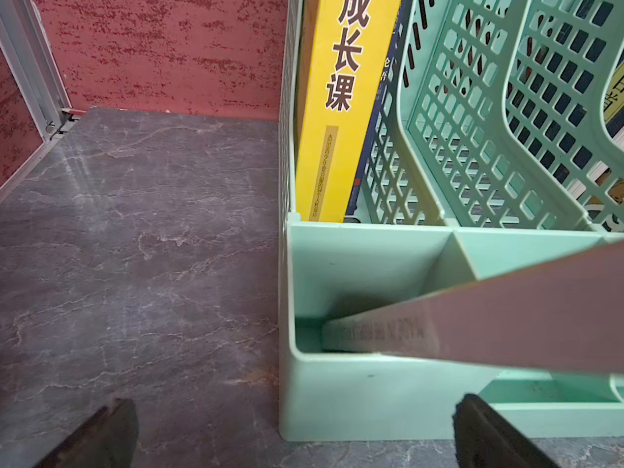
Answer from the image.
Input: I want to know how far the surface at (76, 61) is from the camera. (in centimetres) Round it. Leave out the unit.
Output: 37
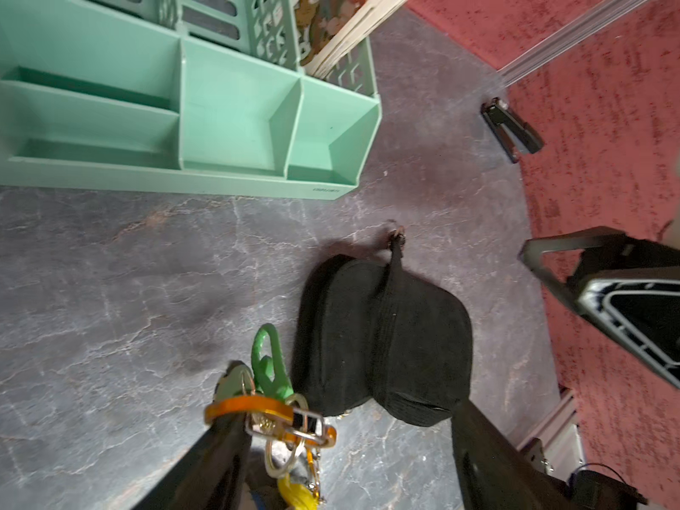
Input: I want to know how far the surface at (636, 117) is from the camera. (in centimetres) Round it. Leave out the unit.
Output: 53
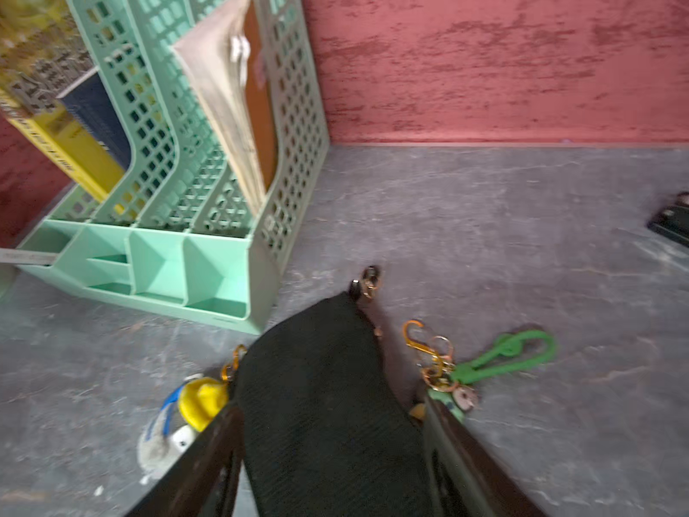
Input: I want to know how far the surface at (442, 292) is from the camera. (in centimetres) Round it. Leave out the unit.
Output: 33
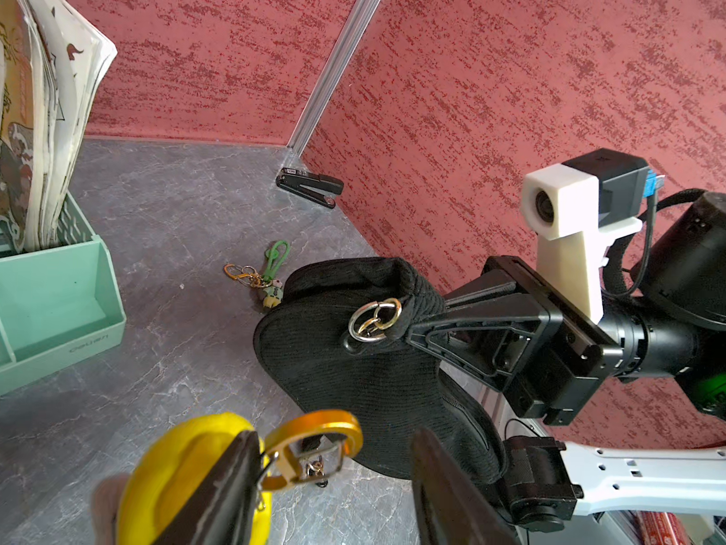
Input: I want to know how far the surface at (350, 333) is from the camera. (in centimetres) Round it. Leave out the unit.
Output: 20
